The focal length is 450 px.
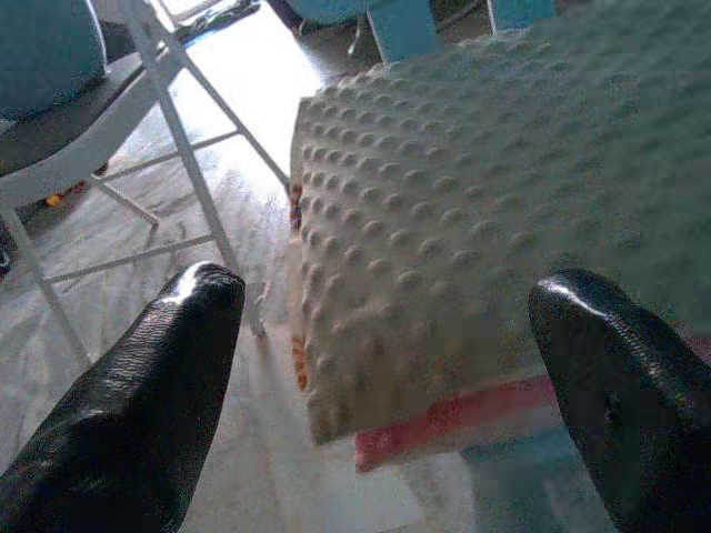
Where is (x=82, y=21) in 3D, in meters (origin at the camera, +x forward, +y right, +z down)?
(0.677, -0.420, -0.370)

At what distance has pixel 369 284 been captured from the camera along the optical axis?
22.1 cm

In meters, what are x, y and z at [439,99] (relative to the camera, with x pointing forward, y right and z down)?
(0.290, 0.050, -0.107)

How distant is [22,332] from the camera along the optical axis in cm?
109.2

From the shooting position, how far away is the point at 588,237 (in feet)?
0.63

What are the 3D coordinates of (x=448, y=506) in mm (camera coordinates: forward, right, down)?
(538, 104, 287)

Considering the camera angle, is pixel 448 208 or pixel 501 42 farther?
pixel 501 42

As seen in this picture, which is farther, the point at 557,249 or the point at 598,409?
the point at 557,249

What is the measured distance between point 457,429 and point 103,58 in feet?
2.64

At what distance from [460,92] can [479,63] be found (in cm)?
3.4

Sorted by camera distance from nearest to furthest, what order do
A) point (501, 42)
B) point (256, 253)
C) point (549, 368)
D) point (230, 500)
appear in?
point (549, 368)
point (501, 42)
point (230, 500)
point (256, 253)

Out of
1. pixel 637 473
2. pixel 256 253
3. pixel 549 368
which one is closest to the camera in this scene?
pixel 637 473

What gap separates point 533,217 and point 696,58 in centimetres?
12.7

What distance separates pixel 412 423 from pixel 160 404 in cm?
17.5

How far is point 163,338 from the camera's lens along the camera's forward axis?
0.07m

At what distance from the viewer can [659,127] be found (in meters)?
0.21

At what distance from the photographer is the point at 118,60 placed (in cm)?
77.5

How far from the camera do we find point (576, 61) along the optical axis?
0.867 ft

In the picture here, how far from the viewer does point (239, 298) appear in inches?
3.85

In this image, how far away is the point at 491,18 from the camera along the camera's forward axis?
13.68 inches

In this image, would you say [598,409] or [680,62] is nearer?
[598,409]

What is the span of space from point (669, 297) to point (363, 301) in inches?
5.01

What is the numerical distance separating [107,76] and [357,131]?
2.026 ft
